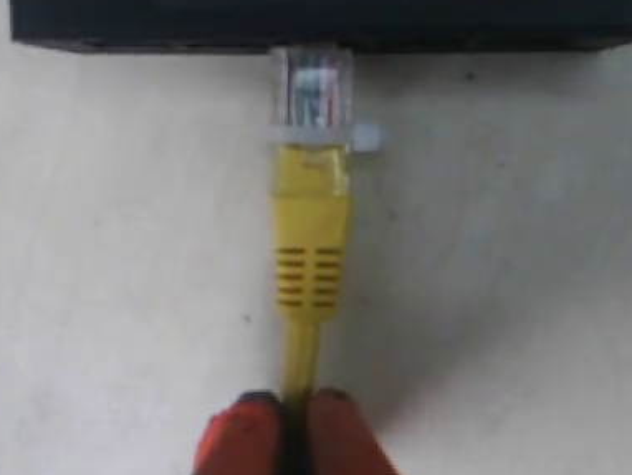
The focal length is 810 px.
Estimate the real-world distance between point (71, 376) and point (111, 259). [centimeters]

Estimated: 2.1 centimetres.

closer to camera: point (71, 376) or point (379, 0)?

The nearer one is point (379, 0).

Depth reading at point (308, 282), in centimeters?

Its depth is about 11.2 centimetres.

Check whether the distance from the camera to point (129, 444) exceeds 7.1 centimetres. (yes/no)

Yes.

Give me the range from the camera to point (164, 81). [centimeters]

It's about 12.8 centimetres away.

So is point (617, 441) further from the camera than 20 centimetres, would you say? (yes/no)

No.

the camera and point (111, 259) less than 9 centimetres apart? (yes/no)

No.

